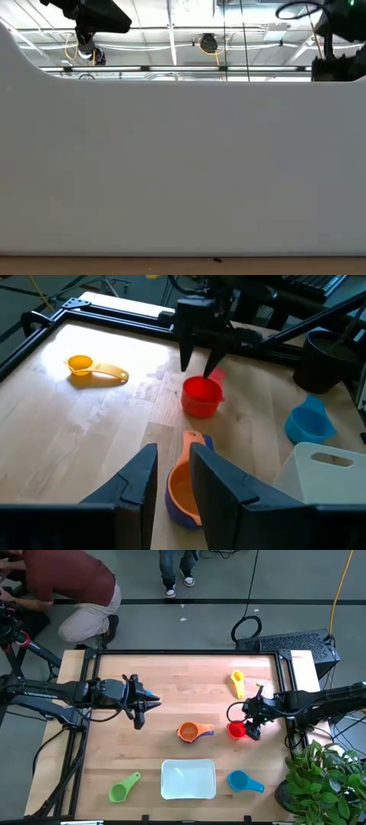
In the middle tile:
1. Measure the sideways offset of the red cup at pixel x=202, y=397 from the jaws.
Maybe 8.6 centimeters to the right.
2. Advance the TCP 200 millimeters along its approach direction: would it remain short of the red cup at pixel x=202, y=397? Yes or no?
yes
